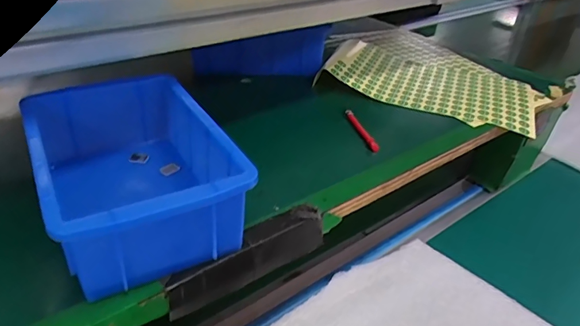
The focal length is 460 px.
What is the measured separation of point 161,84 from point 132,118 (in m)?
0.032

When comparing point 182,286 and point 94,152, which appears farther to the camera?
point 94,152

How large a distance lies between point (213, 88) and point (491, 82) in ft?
0.969

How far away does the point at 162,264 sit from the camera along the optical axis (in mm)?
230

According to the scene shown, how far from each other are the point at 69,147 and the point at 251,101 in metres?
0.204

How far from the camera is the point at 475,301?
0.366m

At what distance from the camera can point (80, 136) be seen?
30.7 cm

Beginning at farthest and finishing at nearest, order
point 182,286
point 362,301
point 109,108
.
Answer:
1. point 362,301
2. point 109,108
3. point 182,286

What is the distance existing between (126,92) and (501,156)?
1.223 ft

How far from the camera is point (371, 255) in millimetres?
411

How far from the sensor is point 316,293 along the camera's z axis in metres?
0.365

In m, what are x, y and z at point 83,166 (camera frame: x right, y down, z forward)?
(-0.138, 0.002, 0.305)

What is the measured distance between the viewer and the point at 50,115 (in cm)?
29.3

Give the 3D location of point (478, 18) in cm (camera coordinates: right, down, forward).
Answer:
(49.0, -37.8, 118.7)

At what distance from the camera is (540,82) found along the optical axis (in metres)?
0.494

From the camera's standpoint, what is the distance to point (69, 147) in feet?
1.001

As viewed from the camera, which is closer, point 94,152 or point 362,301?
point 94,152

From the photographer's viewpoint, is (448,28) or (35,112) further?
(448,28)

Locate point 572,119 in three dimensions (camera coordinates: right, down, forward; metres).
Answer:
(0.419, -0.065, 0.675)

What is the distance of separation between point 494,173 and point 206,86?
323 mm

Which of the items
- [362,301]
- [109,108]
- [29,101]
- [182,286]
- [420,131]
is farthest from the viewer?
[420,131]

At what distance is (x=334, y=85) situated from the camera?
0.440 metres
